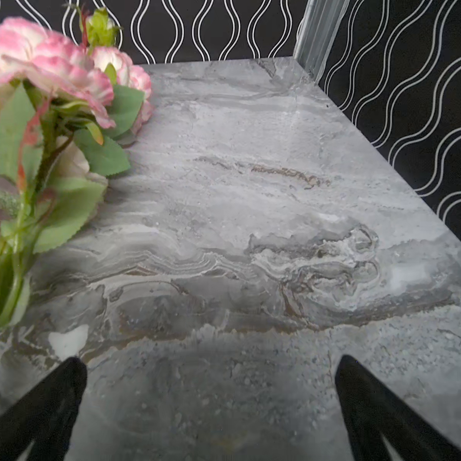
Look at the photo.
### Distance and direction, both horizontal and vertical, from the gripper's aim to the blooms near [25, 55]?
9.8 centimeters to the left, then 10.2 centimeters up

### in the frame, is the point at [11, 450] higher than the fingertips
no

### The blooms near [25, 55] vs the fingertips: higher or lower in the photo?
higher

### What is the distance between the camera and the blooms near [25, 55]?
13.4 centimeters

